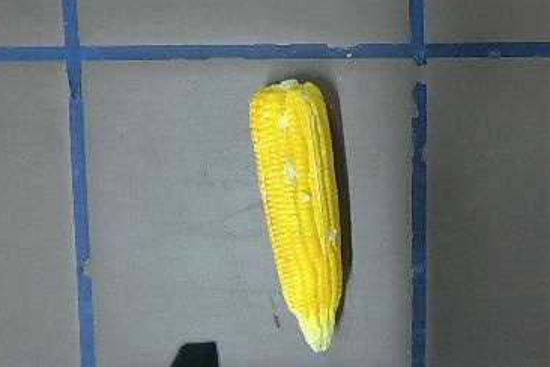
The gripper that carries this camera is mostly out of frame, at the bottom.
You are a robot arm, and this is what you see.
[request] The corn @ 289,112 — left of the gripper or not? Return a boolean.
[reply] True
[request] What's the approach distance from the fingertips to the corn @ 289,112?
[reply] About 28.7 cm
